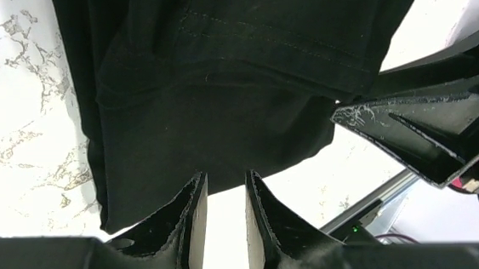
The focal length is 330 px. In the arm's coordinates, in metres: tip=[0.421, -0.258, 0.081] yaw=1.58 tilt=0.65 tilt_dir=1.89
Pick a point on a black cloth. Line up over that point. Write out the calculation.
Black cloth: pixel (215, 44)
Going straight down, the gripper lands at: (173, 126)
Error right in the image ≈ 0.014 m
Error up in the image ≈ 0.050 m
Image right, in the arm's axes = (cos(yaw), sin(yaw)) = (cos(1.58), sin(1.58)) = (-0.009, 1.000)
Image up, in the arm's axes = (-sin(yaw), cos(yaw)) = (-1.000, -0.009)
Move = error right * image right + error up * image up = 0.014 * (-0.009, 1.000) + 0.050 * (-1.000, -0.009) = (-0.050, 0.014) m
New position = tip + move = (0.421, -0.258) + (-0.050, 0.014) = (0.371, -0.244) m
Distance to move = sqrt((-0.050)^2 + 0.014^2) = 0.052 m
Lined up before the move (within 0.02 m)? 0.052 >= 0.02, so no
